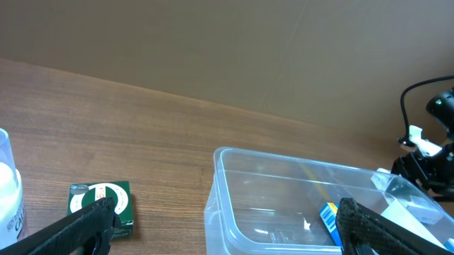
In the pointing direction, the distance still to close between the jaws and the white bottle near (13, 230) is 1.5 inches.
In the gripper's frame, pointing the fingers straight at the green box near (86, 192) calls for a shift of 6.2 inches left and 4.1 inches down.
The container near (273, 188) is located 9.8 inches from the end effector's fingertips.
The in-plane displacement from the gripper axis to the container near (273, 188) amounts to 2.6 inches right and 6.0 inches down.
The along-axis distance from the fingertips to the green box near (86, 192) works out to 5.0 inches.
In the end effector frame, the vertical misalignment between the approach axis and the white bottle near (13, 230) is 2.3 inches down.
